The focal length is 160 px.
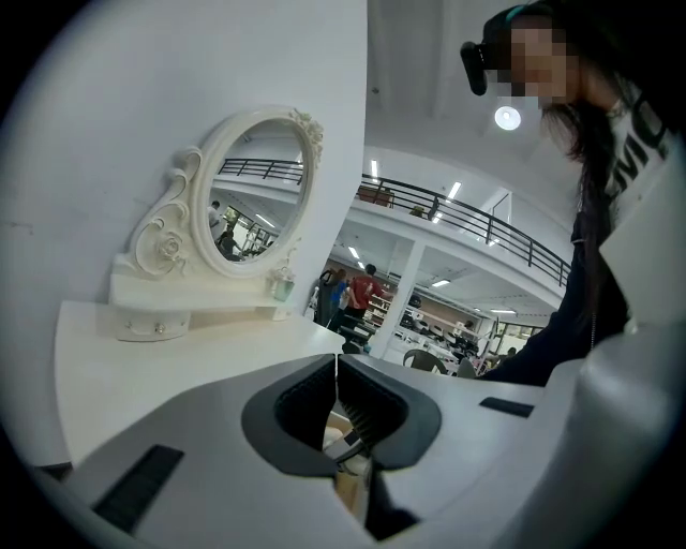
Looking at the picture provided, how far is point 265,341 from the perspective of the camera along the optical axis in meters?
0.478

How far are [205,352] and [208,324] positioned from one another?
12.2cm

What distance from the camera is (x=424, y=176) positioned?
422.3cm

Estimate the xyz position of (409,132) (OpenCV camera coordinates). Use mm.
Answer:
(1792, -3721, 3211)

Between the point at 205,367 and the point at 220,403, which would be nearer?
the point at 220,403

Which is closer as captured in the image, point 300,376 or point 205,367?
point 300,376

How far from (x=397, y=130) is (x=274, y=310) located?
5088 millimetres

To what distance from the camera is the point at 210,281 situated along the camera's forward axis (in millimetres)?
423

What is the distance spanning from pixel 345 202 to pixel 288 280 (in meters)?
0.910

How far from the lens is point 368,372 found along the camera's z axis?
80 millimetres

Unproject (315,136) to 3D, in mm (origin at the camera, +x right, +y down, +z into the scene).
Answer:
(-104, -570, 542)

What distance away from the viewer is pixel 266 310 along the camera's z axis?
2.125ft

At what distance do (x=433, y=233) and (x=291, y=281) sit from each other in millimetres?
3038

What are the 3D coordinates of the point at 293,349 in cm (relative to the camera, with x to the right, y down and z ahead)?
(-16.6, 25.7, 52.2)

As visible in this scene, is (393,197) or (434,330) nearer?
(434,330)

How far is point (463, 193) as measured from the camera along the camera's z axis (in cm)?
407.9

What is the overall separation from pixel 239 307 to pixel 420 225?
322.3 cm

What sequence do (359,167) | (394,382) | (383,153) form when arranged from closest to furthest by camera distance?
(394,382)
(359,167)
(383,153)

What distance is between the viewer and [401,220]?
116.32 inches

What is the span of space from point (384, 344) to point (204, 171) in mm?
3158

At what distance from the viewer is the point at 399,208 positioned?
3475mm

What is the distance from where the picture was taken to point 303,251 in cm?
90.5

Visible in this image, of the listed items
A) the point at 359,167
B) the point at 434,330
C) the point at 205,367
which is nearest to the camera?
the point at 205,367
